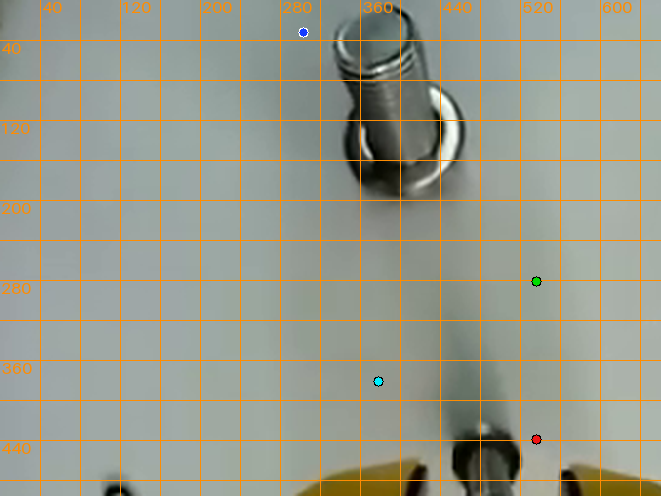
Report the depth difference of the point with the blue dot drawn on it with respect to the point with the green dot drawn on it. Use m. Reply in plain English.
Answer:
How much farther the point with the blue dot drawn on it is than the point with the green dot drawn on it from the camera: 0.044 metres.
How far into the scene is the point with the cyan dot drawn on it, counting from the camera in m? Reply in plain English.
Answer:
Looking through the camera, the point with the cyan dot drawn on it is about 0.151 metres away.
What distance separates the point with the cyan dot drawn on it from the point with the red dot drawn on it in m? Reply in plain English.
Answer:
Measured point to point, the point with the cyan dot drawn on it and the point with the red dot drawn on it are 0.050 metres apart.
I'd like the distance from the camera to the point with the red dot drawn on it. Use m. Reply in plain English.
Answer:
The point with the red dot drawn on it sits 0.134 metres from the camera.
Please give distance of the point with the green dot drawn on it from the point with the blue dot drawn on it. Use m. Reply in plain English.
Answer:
Going straight from the point with the green dot drawn on it to the point with the blue dot drawn on it covers 0.127 metres.
